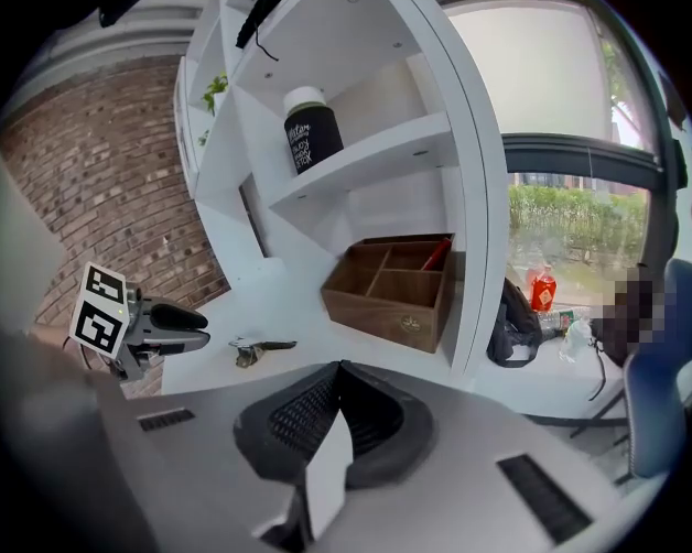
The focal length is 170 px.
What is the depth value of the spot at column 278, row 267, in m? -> Its depth is about 0.809 m.
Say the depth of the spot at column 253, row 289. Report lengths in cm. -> Looks like 64.3 cm.
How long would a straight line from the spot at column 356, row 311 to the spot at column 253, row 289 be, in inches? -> About 22.2 in apart.
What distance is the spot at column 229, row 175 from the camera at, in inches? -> Around 21.8 in.
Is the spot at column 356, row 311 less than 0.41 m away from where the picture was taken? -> Yep.
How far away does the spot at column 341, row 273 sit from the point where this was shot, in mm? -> I'd say 312 mm.
